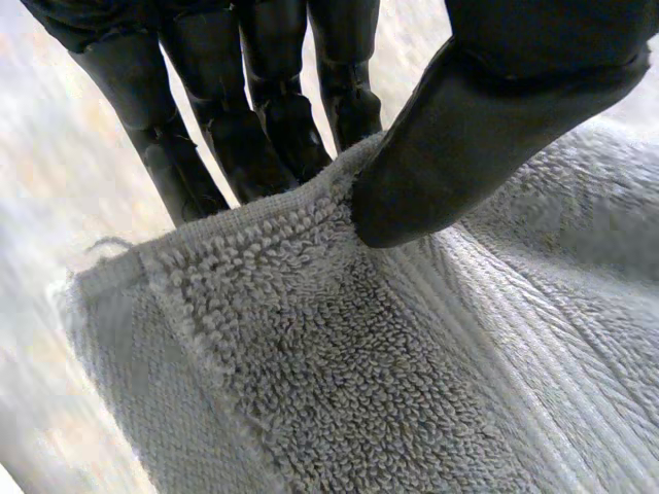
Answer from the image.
Depth to pixel <377, 81>, please.

approximately 570 mm

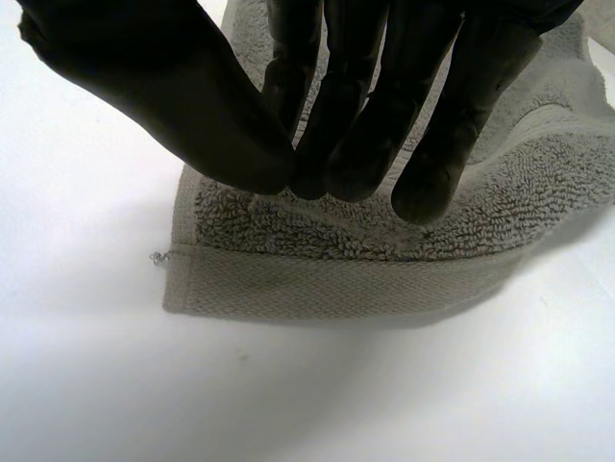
Depth to pixel <52, 393>, please.

approximately 95 mm

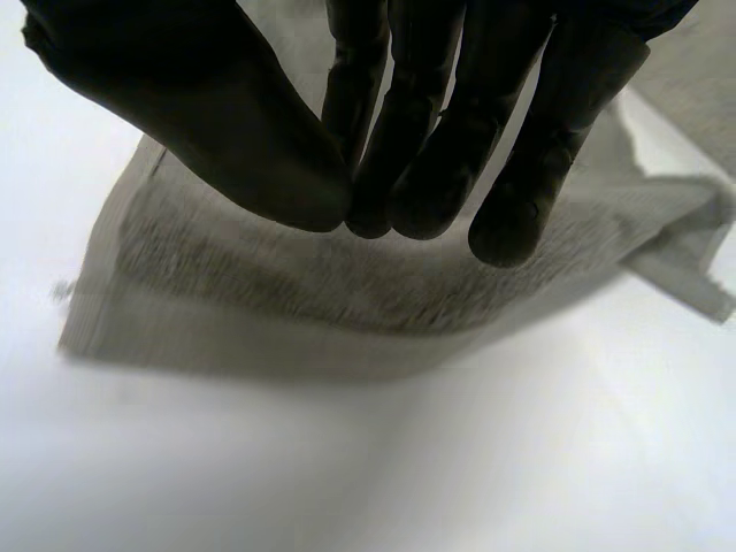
Depth to pixel <205, 413>, please.

approximately 119 mm

